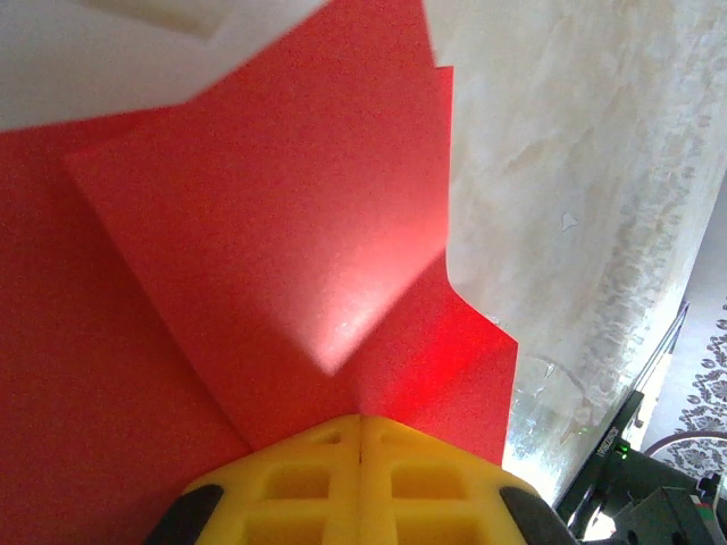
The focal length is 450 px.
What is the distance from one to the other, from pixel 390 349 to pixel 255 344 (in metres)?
0.034

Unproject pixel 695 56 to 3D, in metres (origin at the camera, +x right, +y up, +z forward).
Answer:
(0.164, 0.107, 0.214)

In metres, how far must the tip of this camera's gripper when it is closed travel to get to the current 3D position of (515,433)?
0.114

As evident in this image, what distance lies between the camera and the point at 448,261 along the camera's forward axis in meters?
0.102

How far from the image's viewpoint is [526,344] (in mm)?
159

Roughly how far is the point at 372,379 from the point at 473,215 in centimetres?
4.5

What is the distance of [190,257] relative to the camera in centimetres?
5.6

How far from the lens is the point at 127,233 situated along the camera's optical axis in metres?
0.049

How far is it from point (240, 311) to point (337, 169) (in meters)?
0.026

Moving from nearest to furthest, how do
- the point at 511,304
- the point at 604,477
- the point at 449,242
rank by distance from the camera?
the point at 449,242
the point at 511,304
the point at 604,477

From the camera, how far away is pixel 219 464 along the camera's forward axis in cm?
6.9

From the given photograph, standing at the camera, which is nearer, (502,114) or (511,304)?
(502,114)

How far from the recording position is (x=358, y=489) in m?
0.063

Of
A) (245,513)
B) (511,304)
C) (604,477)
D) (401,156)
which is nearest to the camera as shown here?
(245,513)

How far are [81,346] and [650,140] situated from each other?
234 millimetres

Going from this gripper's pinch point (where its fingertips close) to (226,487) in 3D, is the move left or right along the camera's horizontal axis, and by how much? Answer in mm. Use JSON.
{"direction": "left", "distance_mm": 19}

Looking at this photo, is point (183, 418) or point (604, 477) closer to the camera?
point (183, 418)

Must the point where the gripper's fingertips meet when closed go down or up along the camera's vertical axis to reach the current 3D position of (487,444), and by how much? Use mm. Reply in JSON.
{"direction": "down", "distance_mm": 22}

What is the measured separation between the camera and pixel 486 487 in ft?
0.208

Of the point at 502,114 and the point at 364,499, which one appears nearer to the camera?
the point at 364,499

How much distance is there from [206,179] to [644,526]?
0.188m

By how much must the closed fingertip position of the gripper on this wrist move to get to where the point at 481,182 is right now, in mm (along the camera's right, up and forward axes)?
(28, 56, 8)

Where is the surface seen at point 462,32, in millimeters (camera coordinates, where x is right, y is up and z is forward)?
(20, 45, 81)

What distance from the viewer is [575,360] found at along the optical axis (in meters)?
0.220

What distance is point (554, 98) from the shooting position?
0.383ft

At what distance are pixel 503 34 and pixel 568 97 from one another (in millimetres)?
43

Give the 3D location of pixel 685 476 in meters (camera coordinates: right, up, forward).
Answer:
(0.262, -0.159, 0.351)
